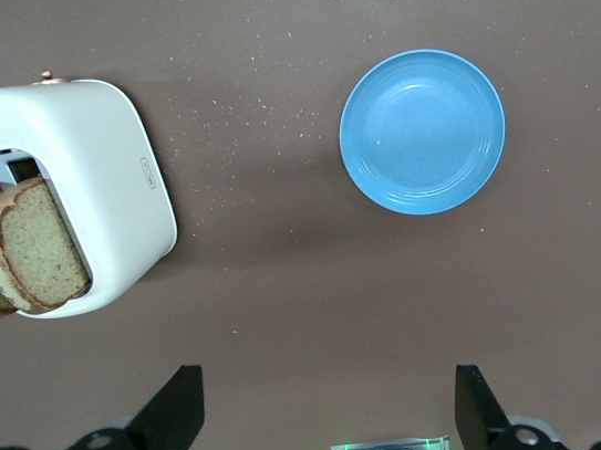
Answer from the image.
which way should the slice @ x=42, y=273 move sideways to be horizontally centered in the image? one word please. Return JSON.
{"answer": "right"}

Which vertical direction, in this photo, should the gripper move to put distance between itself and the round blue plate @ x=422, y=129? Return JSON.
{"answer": "down"}

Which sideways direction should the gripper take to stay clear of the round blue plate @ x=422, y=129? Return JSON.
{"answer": "left"}

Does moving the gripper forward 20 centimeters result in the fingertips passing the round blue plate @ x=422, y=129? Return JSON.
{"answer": false}

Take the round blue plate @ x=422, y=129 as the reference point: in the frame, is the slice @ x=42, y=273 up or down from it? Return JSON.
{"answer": "down"}

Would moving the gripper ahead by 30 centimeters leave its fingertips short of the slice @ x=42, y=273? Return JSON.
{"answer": false}

